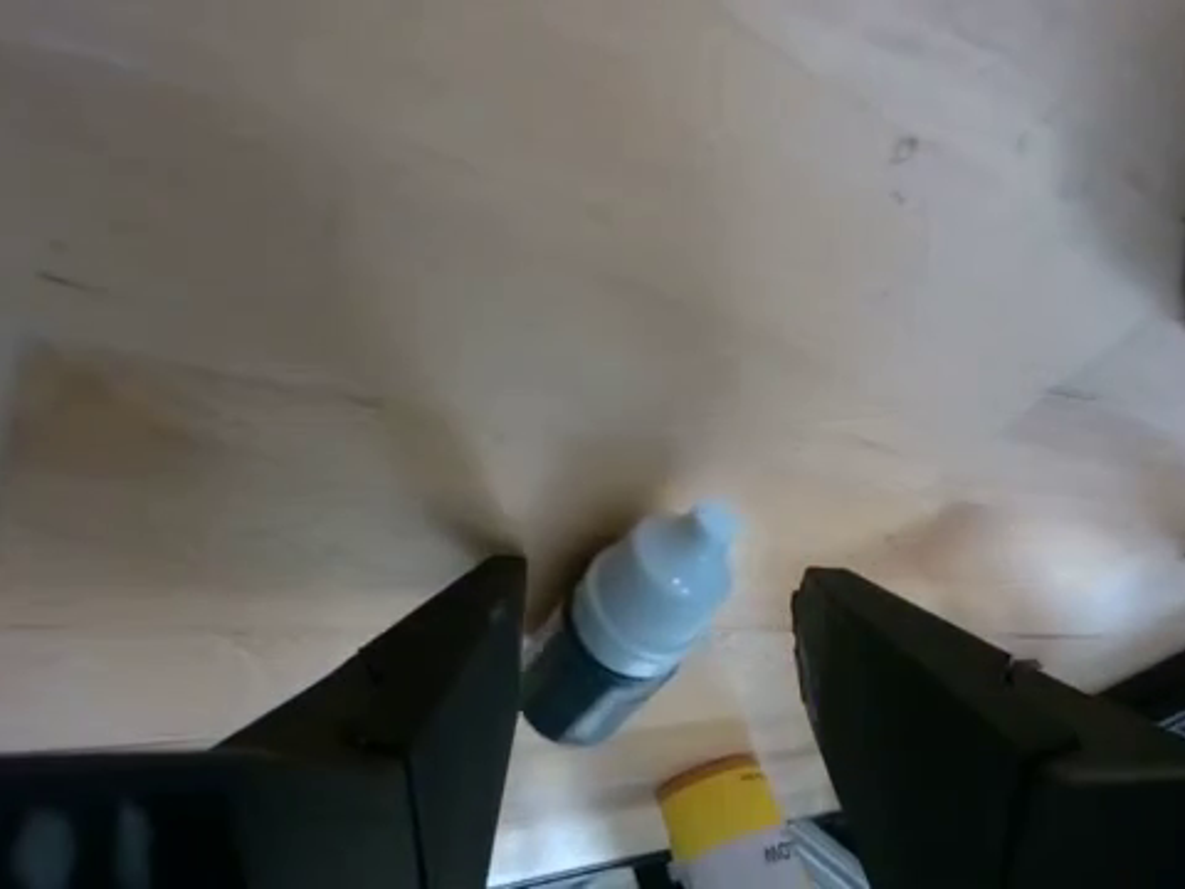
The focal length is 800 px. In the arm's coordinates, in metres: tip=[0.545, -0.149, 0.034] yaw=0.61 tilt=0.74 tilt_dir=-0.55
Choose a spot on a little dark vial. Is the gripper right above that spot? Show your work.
Little dark vial: pixel (633, 628)
Spot straight below the gripper: (663, 591)
Offset right in the image: about -0.007 m
Offset up in the image: about 0.005 m, after correcting for the viewing angle (in raw pixels, the point is below the landing spot)
Image right, in the arm's axes = (cos(yaw), sin(yaw)) = (cos(0.61), sin(0.61)) = (0.820, 0.573)
Image up, in the arm's axes = (-sin(yaw), cos(yaw)) = (-0.573, 0.820)
Move = offset right * image right + offset up * image up = -0.007 * (0.820, 0.573) + 0.005 * (-0.573, 0.820) = (-0.009, 0.000) m
Target = tip + move = (0.545, -0.149) + (-0.009, 0.000) = (0.536, -0.149) m
Length of the move = sqrt((-0.009)^2 + 0.000^2) = 0.009 m
Lined up (within 0.02 m)? 0.009 < 0.02, so yes
